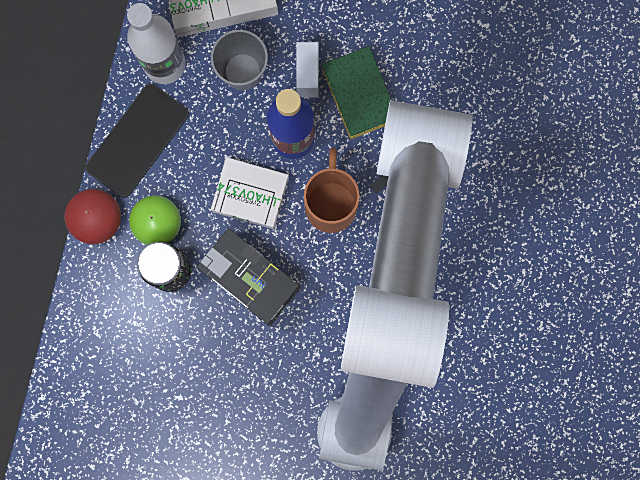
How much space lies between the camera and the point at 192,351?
163.9 centimetres

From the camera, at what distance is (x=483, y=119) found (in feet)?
5.488

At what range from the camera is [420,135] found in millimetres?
1152

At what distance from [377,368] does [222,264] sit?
1.931 ft

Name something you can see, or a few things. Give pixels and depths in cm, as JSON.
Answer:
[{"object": "box", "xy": [249, 277], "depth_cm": 157.2}]

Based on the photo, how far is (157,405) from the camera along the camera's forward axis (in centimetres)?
163.1

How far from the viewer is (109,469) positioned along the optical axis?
1621mm

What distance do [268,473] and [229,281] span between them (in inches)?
10.72

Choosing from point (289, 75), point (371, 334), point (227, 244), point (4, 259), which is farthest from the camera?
point (4, 259)

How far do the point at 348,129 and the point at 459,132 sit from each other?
19.74 inches

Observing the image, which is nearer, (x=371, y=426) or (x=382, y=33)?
(x=371, y=426)

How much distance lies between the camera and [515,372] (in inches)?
64.34

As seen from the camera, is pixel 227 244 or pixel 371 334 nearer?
pixel 371 334

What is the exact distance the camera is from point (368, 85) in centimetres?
164.9

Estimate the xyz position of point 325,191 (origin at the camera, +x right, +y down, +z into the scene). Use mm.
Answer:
(8, -68, 1658)

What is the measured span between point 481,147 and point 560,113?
122mm

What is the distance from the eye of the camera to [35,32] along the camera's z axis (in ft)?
8.685

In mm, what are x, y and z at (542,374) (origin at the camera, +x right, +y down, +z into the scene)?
(306, 185, 1634)
